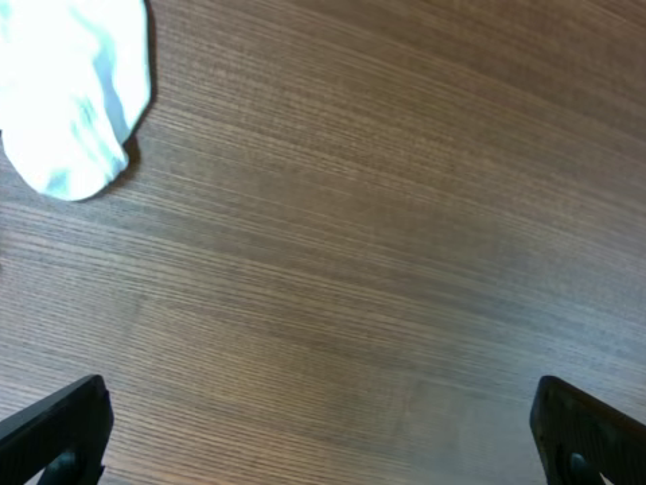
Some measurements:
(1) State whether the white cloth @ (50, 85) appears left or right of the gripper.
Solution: I'm going with left.
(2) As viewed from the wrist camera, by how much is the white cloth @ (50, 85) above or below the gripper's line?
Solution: Around 4.9 centimeters up, I think.
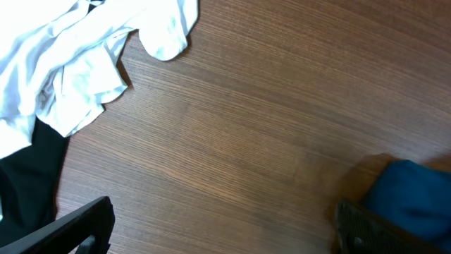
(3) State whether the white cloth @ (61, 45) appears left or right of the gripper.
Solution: I'm going with left.
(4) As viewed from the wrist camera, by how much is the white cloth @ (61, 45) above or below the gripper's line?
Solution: Around 4.3 centimeters up, I think.
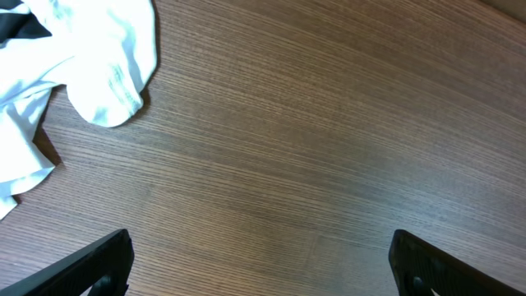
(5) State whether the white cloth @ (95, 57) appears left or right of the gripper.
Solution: I'm going with left.
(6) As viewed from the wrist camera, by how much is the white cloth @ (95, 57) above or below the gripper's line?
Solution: Around 4.4 centimeters up, I think.
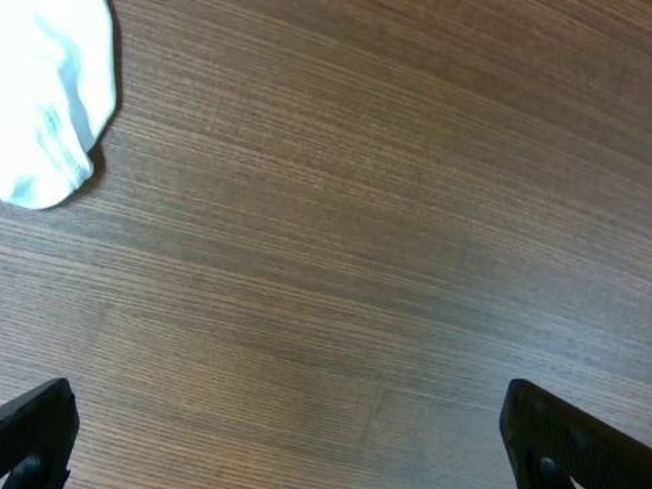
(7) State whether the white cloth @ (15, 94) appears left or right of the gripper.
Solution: I'm going with left.
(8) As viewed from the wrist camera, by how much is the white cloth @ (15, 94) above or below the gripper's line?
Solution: Around 4.5 centimeters up, I think.
